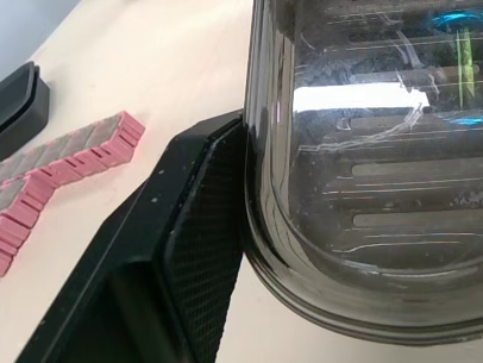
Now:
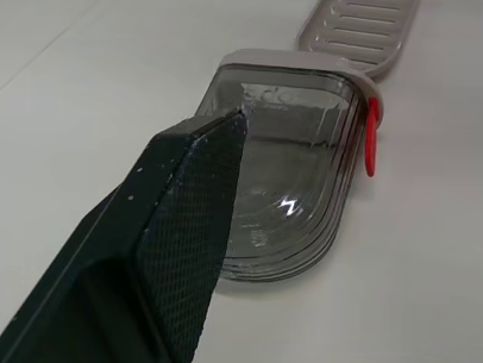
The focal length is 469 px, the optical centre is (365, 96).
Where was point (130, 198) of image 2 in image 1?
on the gripper
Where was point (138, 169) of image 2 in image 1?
on the gripper
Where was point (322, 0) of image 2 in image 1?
hidden
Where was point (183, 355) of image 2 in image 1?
on the gripper
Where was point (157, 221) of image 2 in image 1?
on the gripper
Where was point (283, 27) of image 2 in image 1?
hidden
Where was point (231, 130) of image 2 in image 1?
on the gripper
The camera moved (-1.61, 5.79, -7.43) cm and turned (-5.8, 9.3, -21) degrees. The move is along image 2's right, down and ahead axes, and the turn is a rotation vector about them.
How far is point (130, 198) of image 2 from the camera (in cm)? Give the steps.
Same point in image 1: it moves with the camera, so can't triangulate
Depth by eye ≈ 6.4 cm
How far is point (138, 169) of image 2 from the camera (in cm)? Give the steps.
Same point in image 1: it moves with the camera, so can't triangulate
Depth by eye ≈ 6.8 cm
